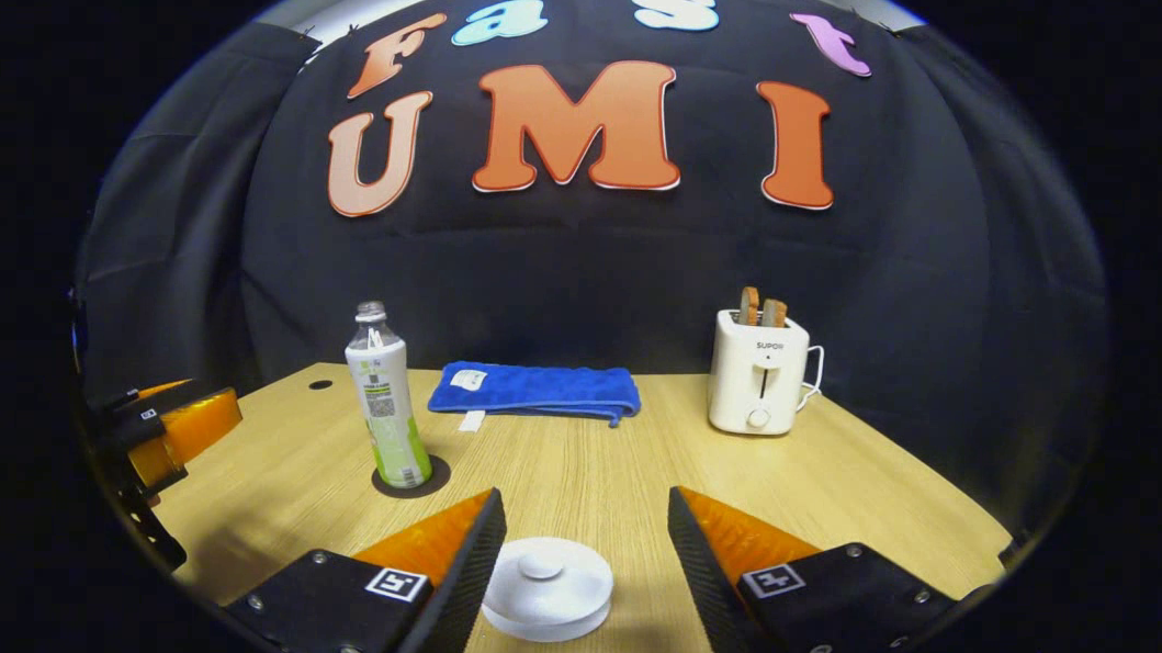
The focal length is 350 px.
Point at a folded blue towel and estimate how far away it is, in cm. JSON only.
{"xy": [532, 389], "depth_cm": 52.9}
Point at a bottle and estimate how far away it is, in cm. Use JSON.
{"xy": [383, 397], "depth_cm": 27.2}
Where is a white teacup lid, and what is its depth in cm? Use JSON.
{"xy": [545, 586], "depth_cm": 14.4}
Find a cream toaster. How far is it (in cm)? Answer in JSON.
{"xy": [759, 375], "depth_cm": 40.8}
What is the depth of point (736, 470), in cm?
35.0
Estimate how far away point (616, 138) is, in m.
0.514
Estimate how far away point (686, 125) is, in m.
0.493
